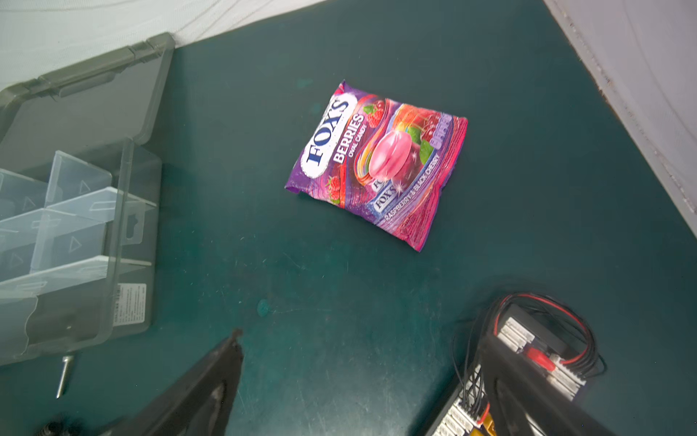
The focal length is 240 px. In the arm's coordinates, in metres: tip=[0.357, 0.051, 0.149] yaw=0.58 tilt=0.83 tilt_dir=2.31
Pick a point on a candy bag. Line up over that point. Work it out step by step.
Candy bag: at (376, 161)
Going straight down, the gripper lands at: (383, 325)
Offset right in the image ≈ 0.002 m
Offset up in the image ≈ 0.138 m
Image right, in the arm's axes = (cos(yaw), sin(yaw)) = (cos(0.58), sin(0.58)) = (0.836, 0.548)
Image up, in the arm's axes = (-sin(yaw), cos(yaw)) = (-0.548, 0.836)
Move = offset right * image right + offset up * image up = 0.002 * (0.836, 0.548) + 0.138 * (-0.548, 0.836) = (-0.074, 0.116) m
Goal = tip + move = (0.357, 0.051) + (-0.074, 0.116) = (0.283, 0.167) m
Length of the move = sqrt((-0.074)^2 + 0.116^2) = 0.138 m
Lined up before moving (within 0.02 m)? 0.138 >= 0.02, so no
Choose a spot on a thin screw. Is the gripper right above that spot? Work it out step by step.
Thin screw: at (69, 360)
Going straight down, the gripper lands at: (383, 325)
Offset right in the image ≈ -0.323 m
Offset up in the image ≈ -0.031 m
Image right, in the arm's axes = (cos(yaw), sin(yaw)) = (cos(0.58), sin(0.58)) = (0.836, 0.548)
Image up, in the arm's axes = (-sin(yaw), cos(yaw)) = (-0.548, 0.836)
Move = offset right * image right + offset up * image up = -0.323 * (0.836, 0.548) + (-0.031) * (-0.548, 0.836) = (-0.253, -0.203) m
Goal = tip + move = (0.357, 0.051) + (-0.253, -0.203) = (0.104, -0.152) m
Length of the move = sqrt((-0.253)^2 + (-0.203)^2) = 0.324 m
Lined up (within 0.02 m)? 0.324 >= 0.02, so no
